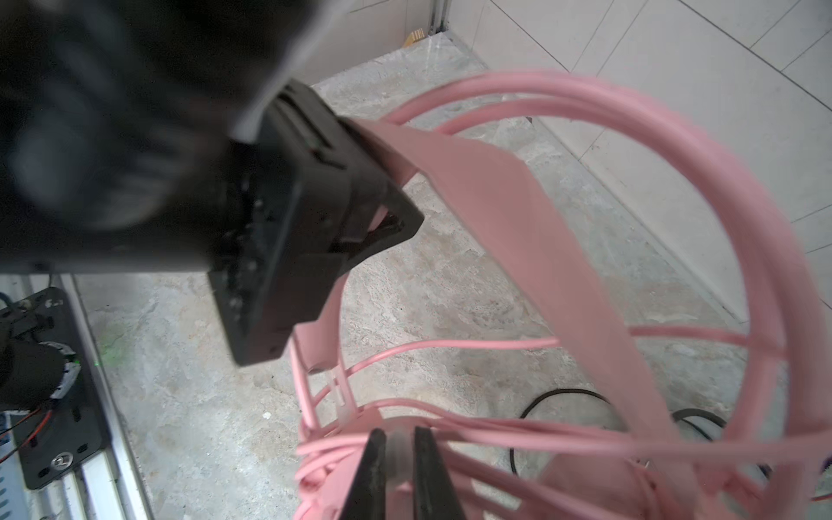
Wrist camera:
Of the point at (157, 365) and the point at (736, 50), the point at (736, 50) is higher.
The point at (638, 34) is 6 in above the floor.
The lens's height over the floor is 15 in.
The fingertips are 11 in off the floor.
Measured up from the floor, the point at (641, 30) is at 6 in.
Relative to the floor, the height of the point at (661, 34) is 6 in.
